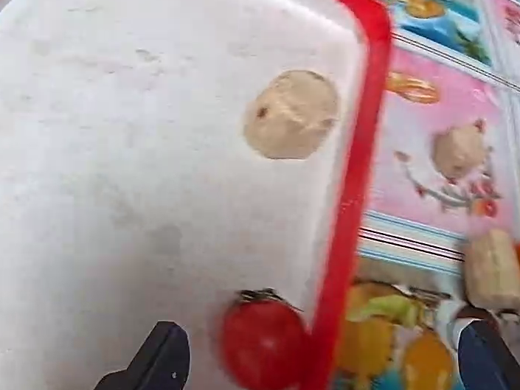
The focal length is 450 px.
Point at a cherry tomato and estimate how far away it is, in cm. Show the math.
Location: (265, 340)
Edge pixels: (239, 295), (286, 387)
Size in pixels = √((286 - 239)² + (387 - 295)²) = 103 px
Physical size ≈ 3.6 cm
Depth = focal length × physical size / size in pixels = 450 × 3.6 / 103 = 15.7 cm
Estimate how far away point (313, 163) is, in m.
0.214
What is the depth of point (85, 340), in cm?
13.9
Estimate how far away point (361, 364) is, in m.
0.184
